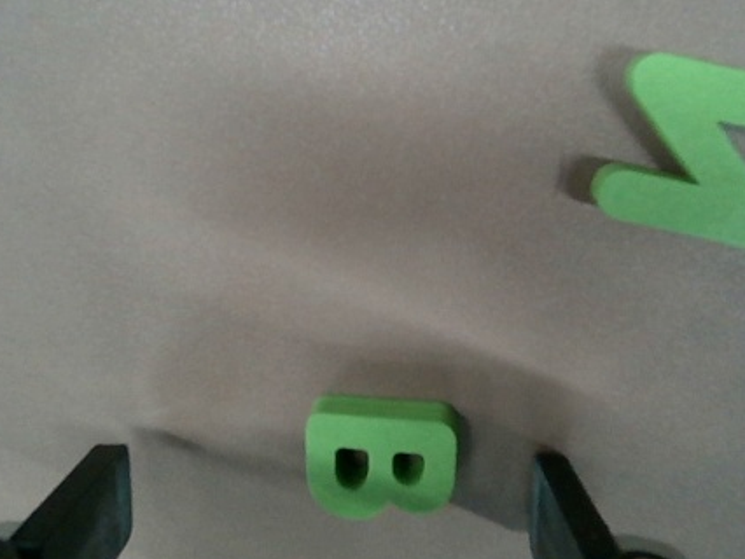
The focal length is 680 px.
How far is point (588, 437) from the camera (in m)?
0.141
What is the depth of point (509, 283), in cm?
13.4
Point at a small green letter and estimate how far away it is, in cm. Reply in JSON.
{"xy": [376, 451], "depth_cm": 13.9}
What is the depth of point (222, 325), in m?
0.144
